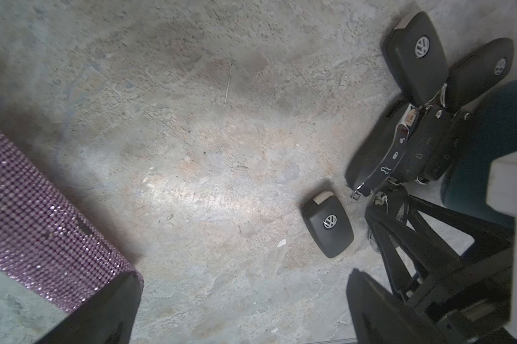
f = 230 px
Let's figure out how wide the black car key at pixel x=412, y=49 is.
1) 26 mm 2) 18 mm 3) 38 mm
Answer: 3
Say the depth of the black car key at pixel x=412, y=49.
1) 75 mm 2) 154 mm 3) 656 mm 4) 318 mm
Answer: 2
